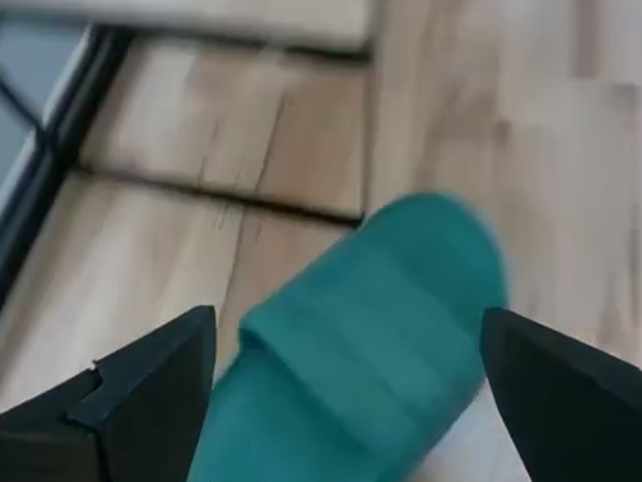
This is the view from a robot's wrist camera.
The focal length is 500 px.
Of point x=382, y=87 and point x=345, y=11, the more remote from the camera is point x=382, y=87.
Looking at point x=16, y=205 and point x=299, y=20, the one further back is point x=16, y=205.
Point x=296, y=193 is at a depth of three hundred twenty-two millimetres.
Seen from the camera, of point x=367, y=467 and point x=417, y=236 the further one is point x=417, y=236.
